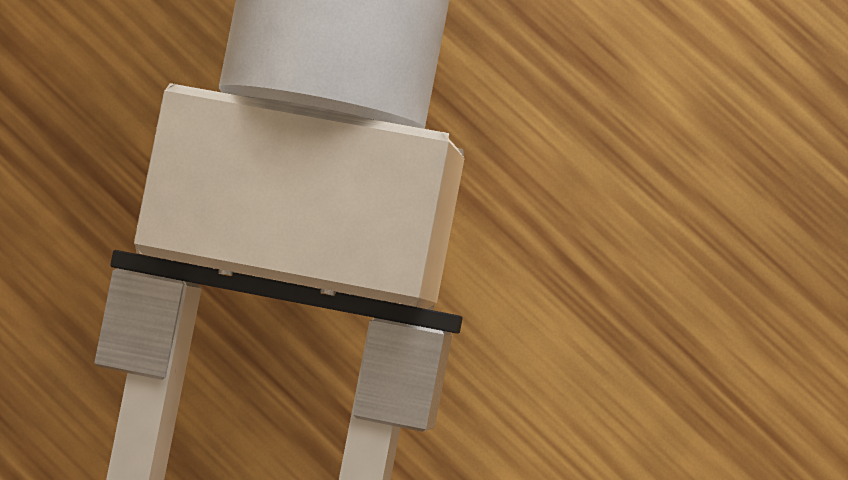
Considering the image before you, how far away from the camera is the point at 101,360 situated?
65.1 centimetres

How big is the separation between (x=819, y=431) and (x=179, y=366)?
0.901ft

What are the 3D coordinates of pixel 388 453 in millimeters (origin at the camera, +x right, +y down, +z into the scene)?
(-11, 69, 642)

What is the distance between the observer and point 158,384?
0.65m

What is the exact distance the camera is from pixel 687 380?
0.80 meters

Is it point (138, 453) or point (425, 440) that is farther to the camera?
point (425, 440)

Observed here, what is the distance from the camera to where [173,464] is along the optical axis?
2.596ft

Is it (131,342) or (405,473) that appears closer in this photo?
(131,342)

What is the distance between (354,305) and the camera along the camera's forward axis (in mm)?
649

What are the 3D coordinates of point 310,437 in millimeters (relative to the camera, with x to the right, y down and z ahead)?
(-45, 79, 793)

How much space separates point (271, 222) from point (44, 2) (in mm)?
234

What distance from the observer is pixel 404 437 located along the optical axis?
79.3 cm

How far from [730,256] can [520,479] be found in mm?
124

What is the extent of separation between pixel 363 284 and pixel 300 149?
48 mm

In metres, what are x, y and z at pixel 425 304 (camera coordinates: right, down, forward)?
(0.001, 0.021, 0.658)

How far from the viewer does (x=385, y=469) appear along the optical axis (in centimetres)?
64.2

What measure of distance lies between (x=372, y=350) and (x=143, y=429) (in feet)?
0.26

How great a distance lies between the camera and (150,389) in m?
0.65

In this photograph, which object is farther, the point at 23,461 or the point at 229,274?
the point at 23,461

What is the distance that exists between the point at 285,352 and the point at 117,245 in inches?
3.19

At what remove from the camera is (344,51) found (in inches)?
24.69
